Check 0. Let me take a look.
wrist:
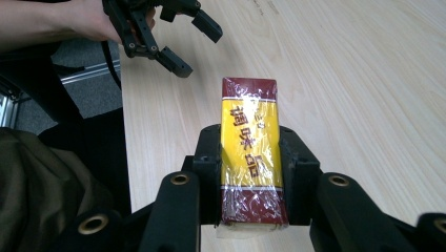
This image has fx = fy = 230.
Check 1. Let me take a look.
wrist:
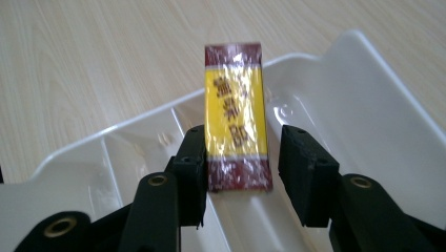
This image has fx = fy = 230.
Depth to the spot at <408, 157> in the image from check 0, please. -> 27.0 cm
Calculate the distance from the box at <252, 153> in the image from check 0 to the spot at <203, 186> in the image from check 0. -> 2.3 cm
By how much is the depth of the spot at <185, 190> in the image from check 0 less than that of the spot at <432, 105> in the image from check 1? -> 14.3 cm
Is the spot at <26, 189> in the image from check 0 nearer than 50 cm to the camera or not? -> Yes
